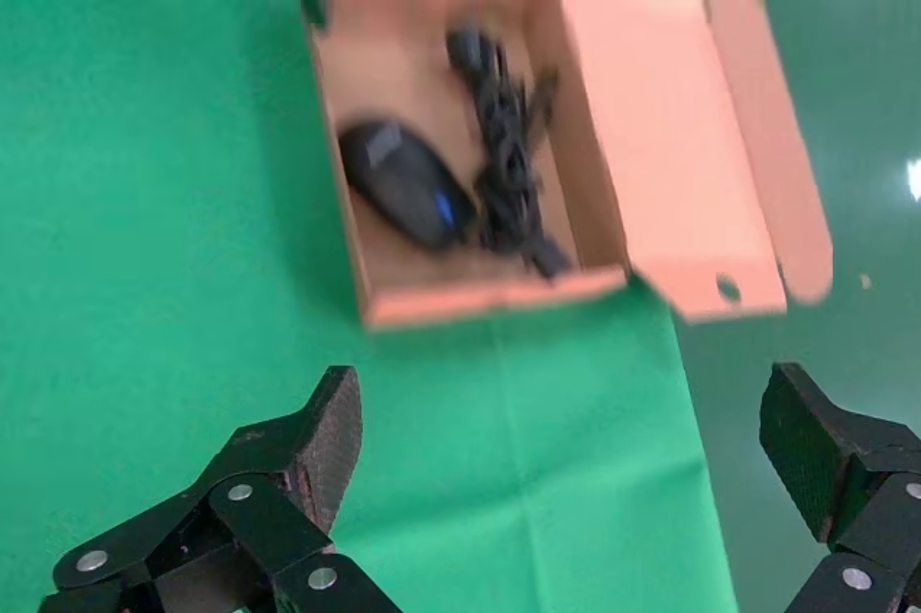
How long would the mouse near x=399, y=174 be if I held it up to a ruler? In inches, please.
4.0 in
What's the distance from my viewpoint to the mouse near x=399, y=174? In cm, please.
41.5 cm
